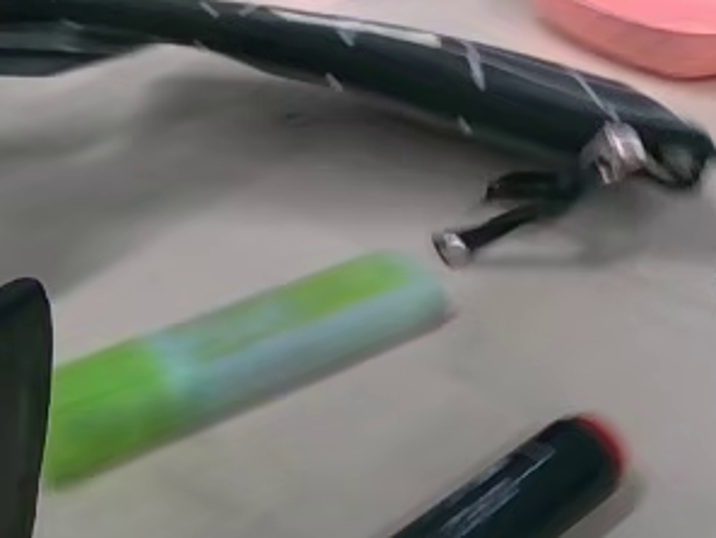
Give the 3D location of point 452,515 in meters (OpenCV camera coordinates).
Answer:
(0.018, 0.047, 0.187)

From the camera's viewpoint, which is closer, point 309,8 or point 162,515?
point 162,515

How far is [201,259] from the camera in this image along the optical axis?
0.282 m

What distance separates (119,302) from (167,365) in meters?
0.047

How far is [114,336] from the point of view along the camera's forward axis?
25.2 centimetres

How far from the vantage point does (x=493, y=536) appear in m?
0.186

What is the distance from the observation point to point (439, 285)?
0.847 ft

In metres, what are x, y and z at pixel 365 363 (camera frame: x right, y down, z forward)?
(0.002, 0.024, 0.243)

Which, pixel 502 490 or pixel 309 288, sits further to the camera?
pixel 309 288

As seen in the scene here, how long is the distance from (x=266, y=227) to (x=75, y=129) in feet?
0.336

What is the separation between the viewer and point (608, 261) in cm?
27.9

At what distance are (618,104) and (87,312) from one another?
0.534ft

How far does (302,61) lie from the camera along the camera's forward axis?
274 mm

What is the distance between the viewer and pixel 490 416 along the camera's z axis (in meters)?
0.227

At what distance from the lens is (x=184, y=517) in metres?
0.201

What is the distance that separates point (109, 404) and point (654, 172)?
0.549ft

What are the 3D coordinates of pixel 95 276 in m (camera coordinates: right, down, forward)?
(-0.077, 0.002, 0.274)

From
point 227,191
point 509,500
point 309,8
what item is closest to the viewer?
point 509,500

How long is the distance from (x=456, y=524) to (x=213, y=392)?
69 mm

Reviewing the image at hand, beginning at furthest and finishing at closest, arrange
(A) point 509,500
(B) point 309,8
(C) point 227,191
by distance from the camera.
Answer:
(B) point 309,8 → (C) point 227,191 → (A) point 509,500

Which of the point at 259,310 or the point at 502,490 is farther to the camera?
the point at 259,310

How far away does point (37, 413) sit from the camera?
93 millimetres

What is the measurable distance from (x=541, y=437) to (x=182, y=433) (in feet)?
0.266
